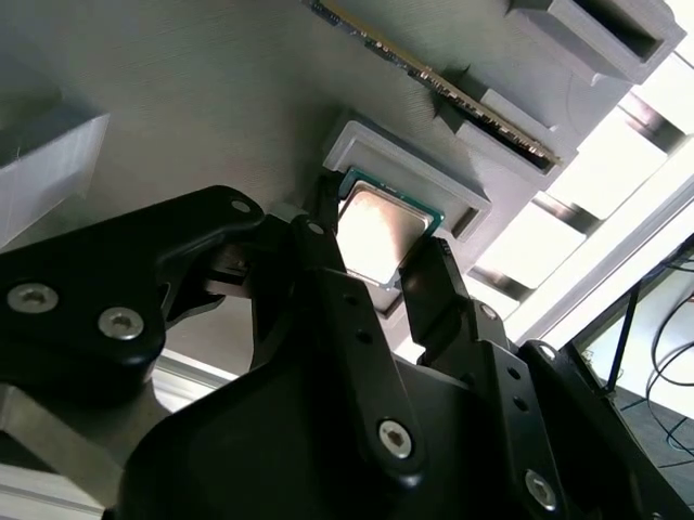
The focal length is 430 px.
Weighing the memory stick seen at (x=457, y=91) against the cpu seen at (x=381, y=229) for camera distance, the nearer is the memory stick.
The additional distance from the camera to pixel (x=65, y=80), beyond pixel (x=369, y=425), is 7 centimeters.
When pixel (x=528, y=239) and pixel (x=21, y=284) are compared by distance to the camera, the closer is pixel (x=21, y=284).
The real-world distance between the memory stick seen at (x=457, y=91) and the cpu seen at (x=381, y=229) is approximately 5 centimeters.
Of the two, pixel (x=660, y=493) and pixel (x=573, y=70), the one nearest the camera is pixel (x=660, y=493).
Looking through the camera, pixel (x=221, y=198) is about 11 centimeters away.
